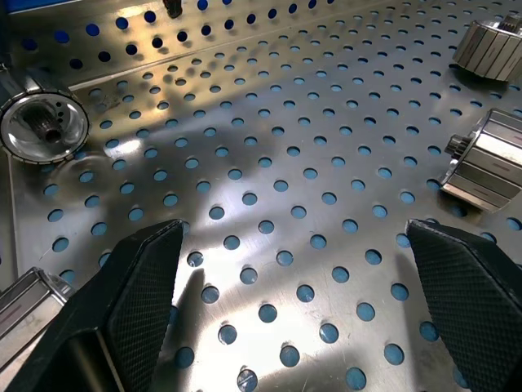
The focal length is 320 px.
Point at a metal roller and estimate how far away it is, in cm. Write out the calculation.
Location: (488, 52)
Edges: (487, 21), (487, 77)
Size in the image = 77 - 21 = 56 px
True size ≈ 2.6 cm
Depth = focal length × true size / size in the image = 320 × 2.6 / 56 = 14.9 cm
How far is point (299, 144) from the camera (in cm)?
14.6
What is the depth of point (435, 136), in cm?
14.9
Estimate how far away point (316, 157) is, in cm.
14.2
